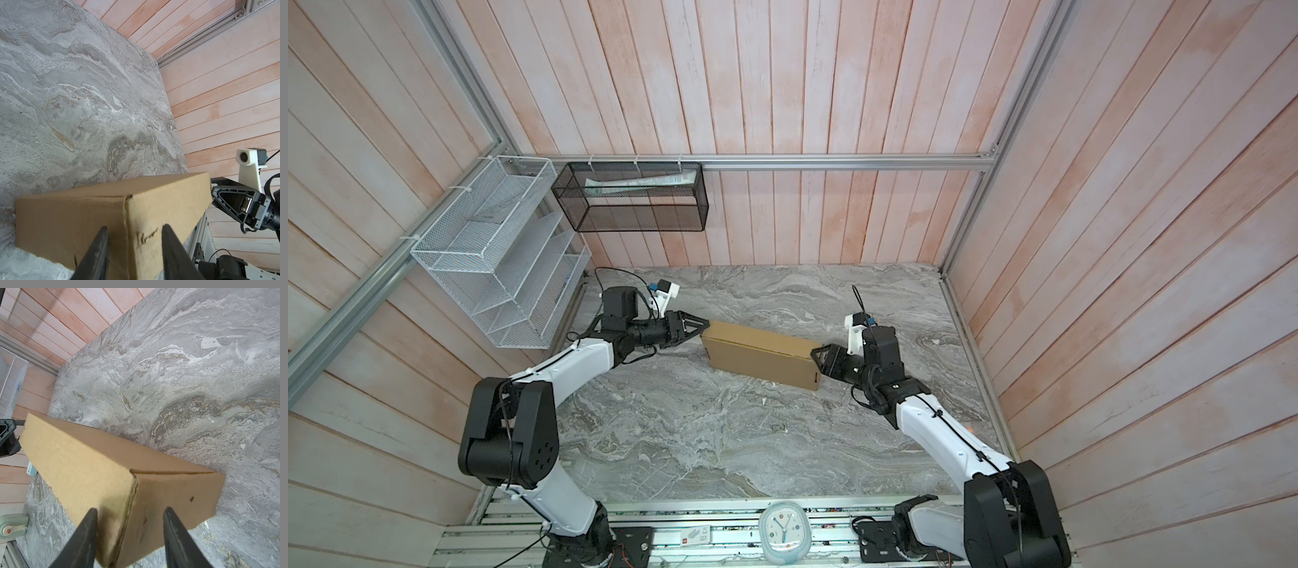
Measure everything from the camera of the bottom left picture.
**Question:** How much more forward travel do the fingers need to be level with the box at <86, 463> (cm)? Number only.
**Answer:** 3.2

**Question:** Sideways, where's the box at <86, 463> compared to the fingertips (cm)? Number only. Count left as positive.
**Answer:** 3.1

